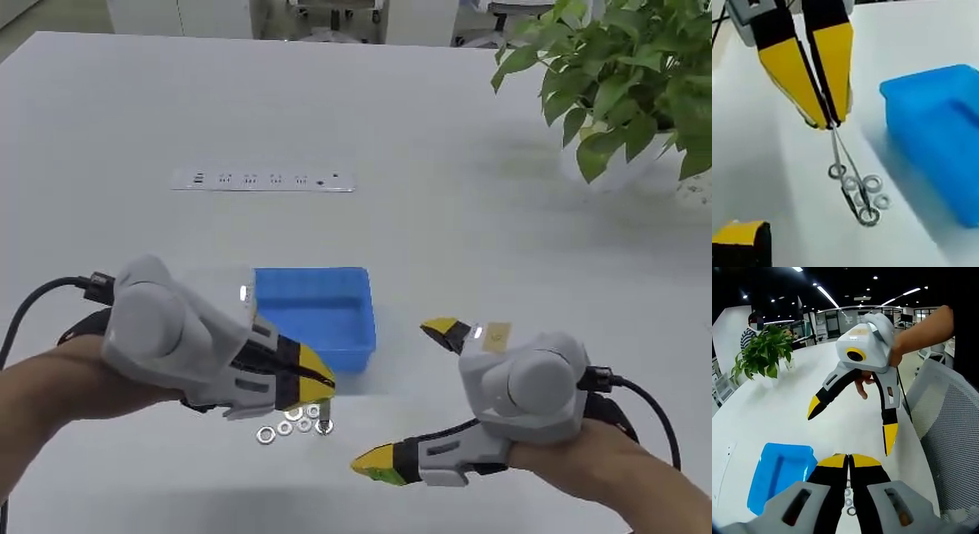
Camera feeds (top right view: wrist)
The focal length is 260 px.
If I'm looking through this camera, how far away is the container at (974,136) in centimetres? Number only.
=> 25.5
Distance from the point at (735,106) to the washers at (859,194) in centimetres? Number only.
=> 23.9
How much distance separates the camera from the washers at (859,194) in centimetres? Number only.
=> 22.2
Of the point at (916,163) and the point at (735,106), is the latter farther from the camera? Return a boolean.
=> True
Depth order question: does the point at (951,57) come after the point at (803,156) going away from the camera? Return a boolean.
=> True
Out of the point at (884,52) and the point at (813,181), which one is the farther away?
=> point at (884,52)
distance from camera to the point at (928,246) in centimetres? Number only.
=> 17.5
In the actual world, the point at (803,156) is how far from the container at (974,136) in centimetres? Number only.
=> 18.6
